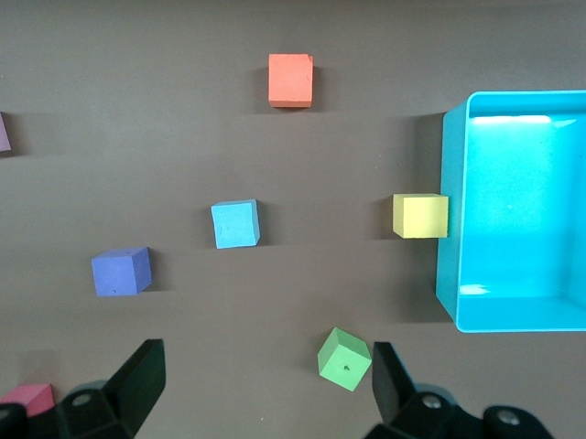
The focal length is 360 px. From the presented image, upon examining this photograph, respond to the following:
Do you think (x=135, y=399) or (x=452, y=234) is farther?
(x=452, y=234)

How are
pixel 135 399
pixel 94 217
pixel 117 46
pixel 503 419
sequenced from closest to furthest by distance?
pixel 503 419 < pixel 135 399 < pixel 117 46 < pixel 94 217

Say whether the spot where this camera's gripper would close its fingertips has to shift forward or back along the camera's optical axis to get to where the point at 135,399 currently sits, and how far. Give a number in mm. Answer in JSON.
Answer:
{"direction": "back", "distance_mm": 43}

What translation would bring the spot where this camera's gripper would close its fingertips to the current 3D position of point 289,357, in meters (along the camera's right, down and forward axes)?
(0.001, 0.172, 0.437)

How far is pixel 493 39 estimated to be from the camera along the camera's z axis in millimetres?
520

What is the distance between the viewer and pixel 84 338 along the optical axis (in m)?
0.598

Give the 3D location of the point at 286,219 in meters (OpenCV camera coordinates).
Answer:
(-0.015, -0.002, 0.566)

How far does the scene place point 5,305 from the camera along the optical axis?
23.19 inches

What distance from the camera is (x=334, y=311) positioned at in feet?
1.927

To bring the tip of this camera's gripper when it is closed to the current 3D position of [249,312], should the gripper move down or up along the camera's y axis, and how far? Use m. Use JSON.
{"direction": "down", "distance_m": 0.093}

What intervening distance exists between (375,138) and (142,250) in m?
0.404

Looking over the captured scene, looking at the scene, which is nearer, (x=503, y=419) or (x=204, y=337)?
(x=503, y=419)

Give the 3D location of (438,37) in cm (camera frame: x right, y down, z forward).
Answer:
(21.2, -27.3, 52.1)

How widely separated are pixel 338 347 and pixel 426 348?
6.67 inches

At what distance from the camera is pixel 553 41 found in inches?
20.47

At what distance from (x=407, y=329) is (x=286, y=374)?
220mm

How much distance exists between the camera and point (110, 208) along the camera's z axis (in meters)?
0.565

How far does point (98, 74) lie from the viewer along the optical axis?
53.4 cm

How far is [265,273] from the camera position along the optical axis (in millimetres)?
579

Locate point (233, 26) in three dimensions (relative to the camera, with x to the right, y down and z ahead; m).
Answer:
(-0.091, -0.289, 0.522)

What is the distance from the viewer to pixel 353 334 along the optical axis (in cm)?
59.3

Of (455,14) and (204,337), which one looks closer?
(455,14)

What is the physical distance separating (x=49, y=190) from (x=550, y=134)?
0.788 metres

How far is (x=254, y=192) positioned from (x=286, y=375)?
0.317m

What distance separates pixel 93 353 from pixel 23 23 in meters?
0.531

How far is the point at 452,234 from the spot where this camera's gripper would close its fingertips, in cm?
40.6

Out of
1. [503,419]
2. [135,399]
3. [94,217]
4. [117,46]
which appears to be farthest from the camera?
[94,217]
